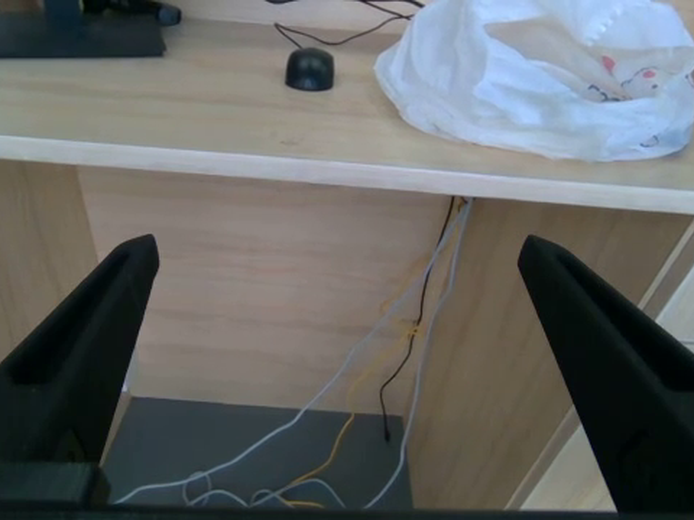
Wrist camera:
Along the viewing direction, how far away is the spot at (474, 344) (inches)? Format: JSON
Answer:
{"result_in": 35.3}
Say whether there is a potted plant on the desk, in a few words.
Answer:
No, there isn't one.
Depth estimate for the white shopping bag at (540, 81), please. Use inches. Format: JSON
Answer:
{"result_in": 13.7}
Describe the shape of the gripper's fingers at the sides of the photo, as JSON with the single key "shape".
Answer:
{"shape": "tapered wedge"}
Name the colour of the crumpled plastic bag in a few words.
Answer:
Mostly white
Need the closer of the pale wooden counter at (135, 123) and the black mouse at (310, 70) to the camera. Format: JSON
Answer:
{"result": "pale wooden counter"}
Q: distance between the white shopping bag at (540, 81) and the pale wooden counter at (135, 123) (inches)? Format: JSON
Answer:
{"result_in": 12.1}
